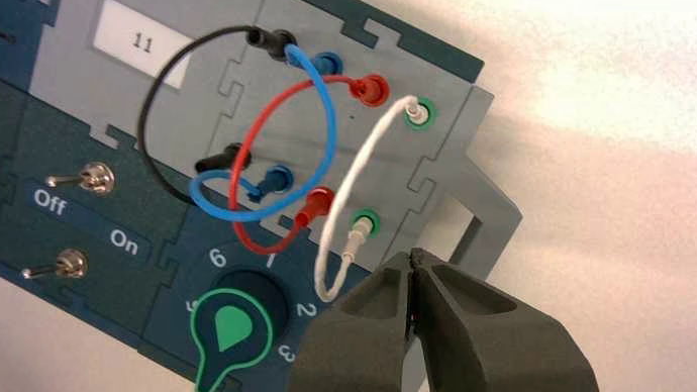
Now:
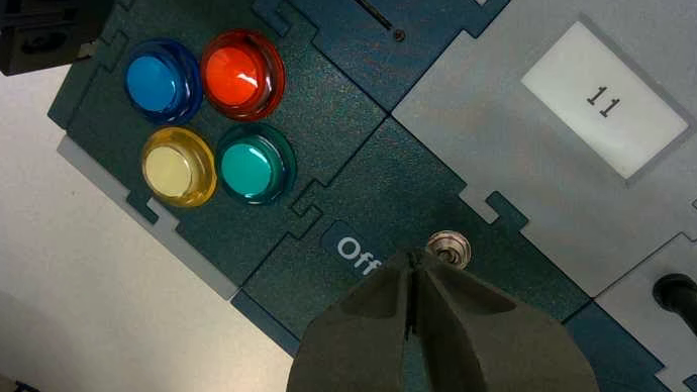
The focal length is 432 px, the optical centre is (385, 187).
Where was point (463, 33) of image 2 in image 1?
[45, 26]
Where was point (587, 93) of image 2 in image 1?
[131, 40]
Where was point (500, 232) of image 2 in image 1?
[124, 153]
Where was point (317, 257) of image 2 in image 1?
[26, 211]
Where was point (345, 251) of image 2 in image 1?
[41, 200]
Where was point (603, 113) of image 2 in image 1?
[146, 50]
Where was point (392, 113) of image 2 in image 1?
[28, 92]
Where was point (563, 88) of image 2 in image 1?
[114, 42]
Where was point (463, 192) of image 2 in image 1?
[91, 132]
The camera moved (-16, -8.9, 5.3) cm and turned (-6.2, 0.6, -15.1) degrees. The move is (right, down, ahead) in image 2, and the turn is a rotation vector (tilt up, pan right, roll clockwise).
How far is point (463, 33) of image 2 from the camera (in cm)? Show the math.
Same point in image 1: (45, 26)
Lens distortion: small
With the camera's turn undone = (45, 26) rotated by (6.2, -0.6, 15.1) degrees = (81, -122)
Shift in x = 81 - 463 = -382 px
Pixels from centre = 81 - 385 = -304 px
Depth = (focal length * move right - pixels from centre * move ahead) / shift = (432 * (-16) - (-304) * 5.3) / (-382) = (-6912 - (-1611.2)) / (-382) = -5300.8 / (-382) = 13.9 cm
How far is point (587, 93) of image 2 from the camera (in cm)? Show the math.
Same point in image 1: (131, 40)
Lens distortion: small
With the camera's turn undone = (131, 40) rotated by (6.2, -0.6, 15.1) degrees = (168, -82)
Shift in x = 168 - 587 = -419 px
Pixels from centre = 168 - 385 = -217 px
Depth = (focal length * move right - pixels from centre * move ahead) / shift = (432 * (-16) - (-217) * 5.3) / (-419) = (-6912 - (-1150.1)) / (-419) = -5761.9 / (-419) = 13.8 cm
